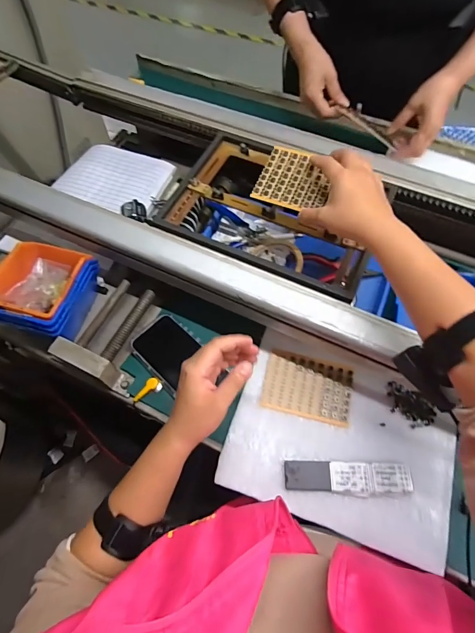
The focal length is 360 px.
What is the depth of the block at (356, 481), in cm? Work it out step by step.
Endpoints: (284, 479), (412, 482)
Actual size ≈ 15.8 cm
Size in pixels = √((412 - 284)² + (482 - 479)²) = 128 px
Distance from the camera = focal length × actual size / size in pixels = 360 × 15.8 / 128 = 44.4 cm
